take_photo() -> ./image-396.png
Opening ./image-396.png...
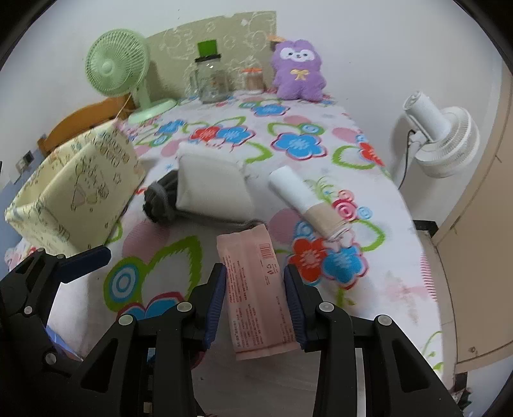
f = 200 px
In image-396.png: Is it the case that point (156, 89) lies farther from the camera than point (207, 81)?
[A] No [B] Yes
[B]

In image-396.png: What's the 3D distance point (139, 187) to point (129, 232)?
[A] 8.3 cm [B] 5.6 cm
[A]

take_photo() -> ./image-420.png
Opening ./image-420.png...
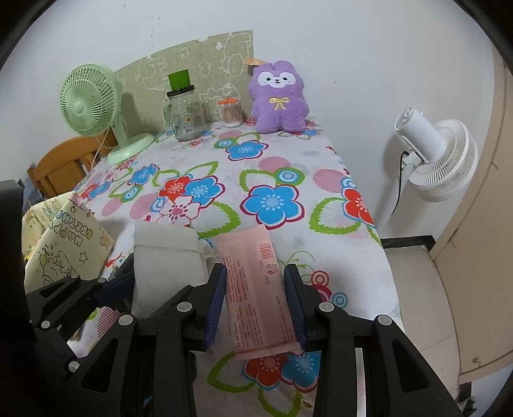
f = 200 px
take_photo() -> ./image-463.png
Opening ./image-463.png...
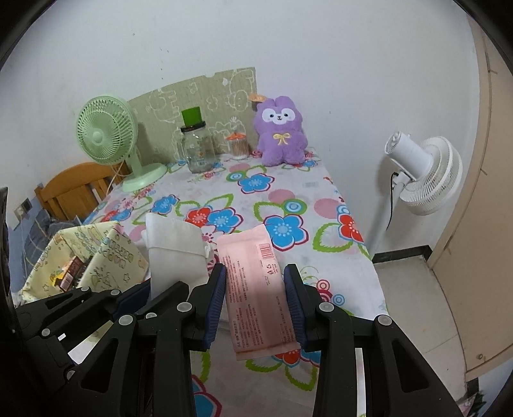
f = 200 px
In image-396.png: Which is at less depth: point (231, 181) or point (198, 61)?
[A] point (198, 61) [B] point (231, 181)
[B]

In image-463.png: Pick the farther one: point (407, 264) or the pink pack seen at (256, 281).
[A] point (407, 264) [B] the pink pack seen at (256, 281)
[A]

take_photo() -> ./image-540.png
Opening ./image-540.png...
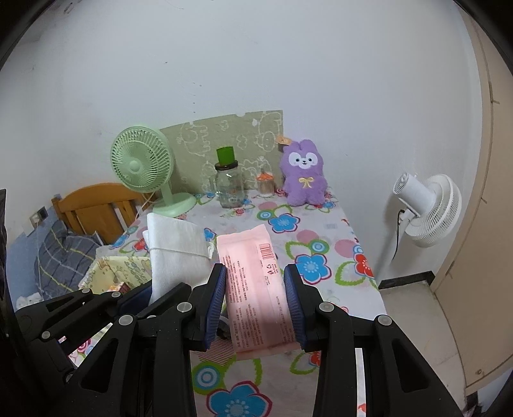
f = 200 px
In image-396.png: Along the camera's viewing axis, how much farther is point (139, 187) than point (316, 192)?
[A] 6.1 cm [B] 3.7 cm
[B]

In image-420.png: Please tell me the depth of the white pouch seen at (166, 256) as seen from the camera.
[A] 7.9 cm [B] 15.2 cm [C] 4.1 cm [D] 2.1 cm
[B]

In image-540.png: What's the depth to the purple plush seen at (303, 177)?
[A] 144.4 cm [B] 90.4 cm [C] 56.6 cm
[C]

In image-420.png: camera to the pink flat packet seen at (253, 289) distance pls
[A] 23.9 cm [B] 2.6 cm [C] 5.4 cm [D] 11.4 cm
[D]

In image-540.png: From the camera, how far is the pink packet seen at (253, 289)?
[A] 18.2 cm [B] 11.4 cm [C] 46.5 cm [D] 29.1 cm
[B]

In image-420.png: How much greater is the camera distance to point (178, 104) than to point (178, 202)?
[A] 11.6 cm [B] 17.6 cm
[A]

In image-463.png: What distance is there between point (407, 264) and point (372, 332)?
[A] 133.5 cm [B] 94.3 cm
[A]

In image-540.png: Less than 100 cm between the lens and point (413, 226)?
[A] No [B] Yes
[B]

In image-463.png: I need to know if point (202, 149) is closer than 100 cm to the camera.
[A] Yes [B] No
[A]

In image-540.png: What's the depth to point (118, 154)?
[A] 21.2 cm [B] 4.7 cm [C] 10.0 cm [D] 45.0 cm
[D]

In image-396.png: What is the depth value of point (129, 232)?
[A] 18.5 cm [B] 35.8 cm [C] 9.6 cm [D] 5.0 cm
[A]

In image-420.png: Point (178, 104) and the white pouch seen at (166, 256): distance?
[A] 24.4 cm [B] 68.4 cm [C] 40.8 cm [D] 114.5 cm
[C]

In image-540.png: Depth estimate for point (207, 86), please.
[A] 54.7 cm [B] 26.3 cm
[A]

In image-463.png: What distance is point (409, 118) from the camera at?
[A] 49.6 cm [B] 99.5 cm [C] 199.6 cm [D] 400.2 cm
[A]

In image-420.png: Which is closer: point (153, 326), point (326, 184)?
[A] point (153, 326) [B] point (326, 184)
[A]

